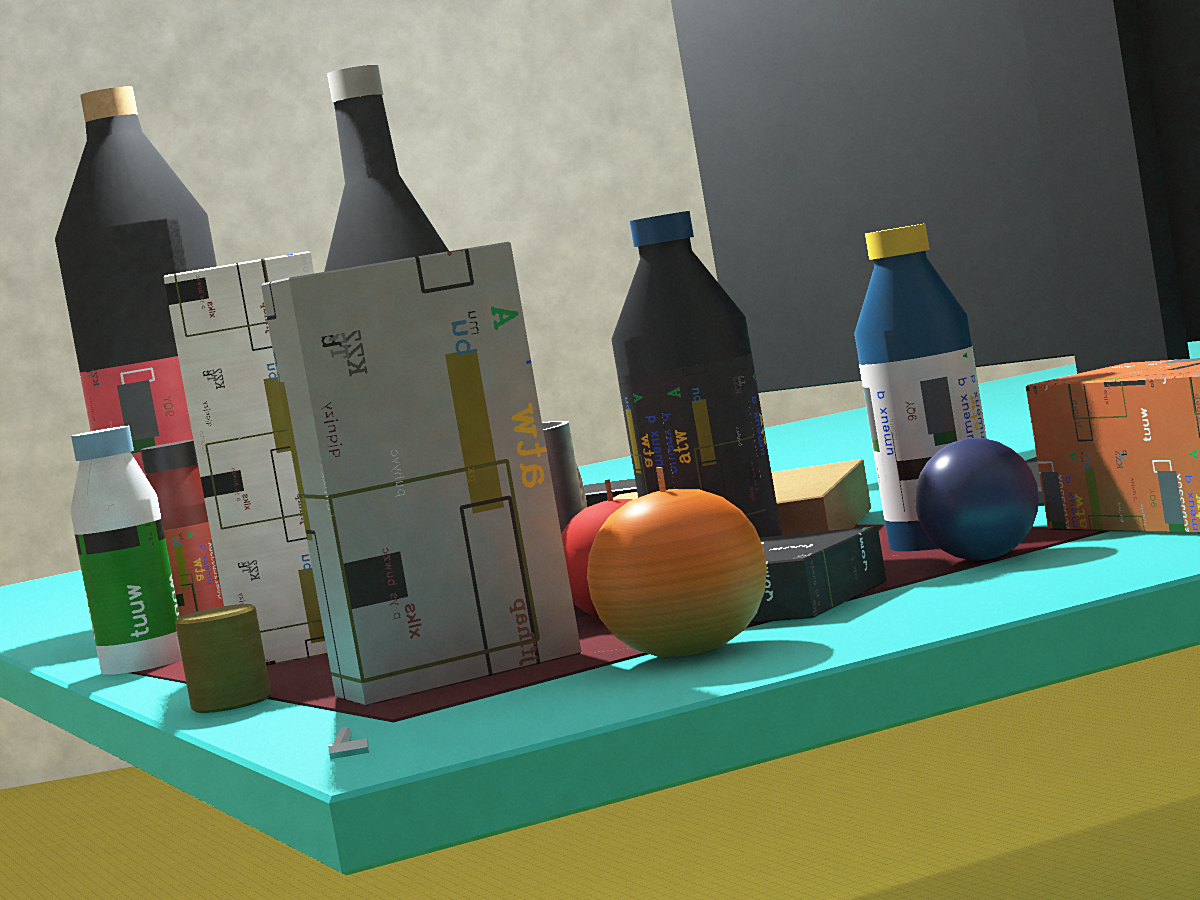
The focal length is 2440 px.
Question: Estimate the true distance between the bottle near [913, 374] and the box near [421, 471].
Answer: It comes to 282 mm.

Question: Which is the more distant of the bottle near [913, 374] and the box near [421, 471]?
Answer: The bottle is further away.

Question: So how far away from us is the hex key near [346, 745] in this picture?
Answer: Maybe 916 mm.

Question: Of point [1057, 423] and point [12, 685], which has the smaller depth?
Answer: I'd say point [1057, 423].

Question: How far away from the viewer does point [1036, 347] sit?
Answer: Depth: 1372 mm.

